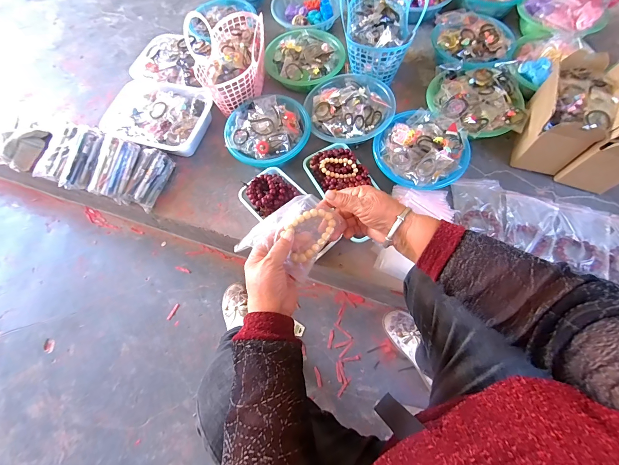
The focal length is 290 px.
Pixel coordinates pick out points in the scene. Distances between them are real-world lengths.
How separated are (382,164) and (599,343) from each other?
0.52 meters

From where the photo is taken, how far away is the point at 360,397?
0.75 metres

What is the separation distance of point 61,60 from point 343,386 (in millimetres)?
1443

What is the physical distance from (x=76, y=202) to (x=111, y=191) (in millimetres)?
398

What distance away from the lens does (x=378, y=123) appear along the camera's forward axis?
76.2 centimetres

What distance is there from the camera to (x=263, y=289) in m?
0.34

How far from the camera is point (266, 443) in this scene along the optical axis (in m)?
0.28

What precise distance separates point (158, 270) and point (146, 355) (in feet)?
0.81

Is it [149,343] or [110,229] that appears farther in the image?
[110,229]

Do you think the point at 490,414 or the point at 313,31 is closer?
the point at 490,414

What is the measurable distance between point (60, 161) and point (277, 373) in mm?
849

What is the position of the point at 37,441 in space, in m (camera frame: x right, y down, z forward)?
(-0.700, 0.537, 0.743)

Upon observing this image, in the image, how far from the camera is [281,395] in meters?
0.30

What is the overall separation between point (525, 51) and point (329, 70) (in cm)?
55.9

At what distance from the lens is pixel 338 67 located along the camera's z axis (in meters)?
0.86

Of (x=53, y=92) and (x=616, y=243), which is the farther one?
(x=53, y=92)

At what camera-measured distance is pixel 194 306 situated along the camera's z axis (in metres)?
0.85

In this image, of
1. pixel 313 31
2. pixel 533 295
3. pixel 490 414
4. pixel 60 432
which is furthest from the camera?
pixel 313 31

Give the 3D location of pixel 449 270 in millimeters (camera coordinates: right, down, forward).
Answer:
(170, 46, 349)

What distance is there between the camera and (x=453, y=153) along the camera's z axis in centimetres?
68.2

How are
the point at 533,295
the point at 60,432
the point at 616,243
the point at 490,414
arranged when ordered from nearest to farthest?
1. the point at 490,414
2. the point at 533,295
3. the point at 616,243
4. the point at 60,432

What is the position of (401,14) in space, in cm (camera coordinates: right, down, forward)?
(25.5, -60.5, 80.1)

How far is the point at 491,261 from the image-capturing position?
1.094 ft
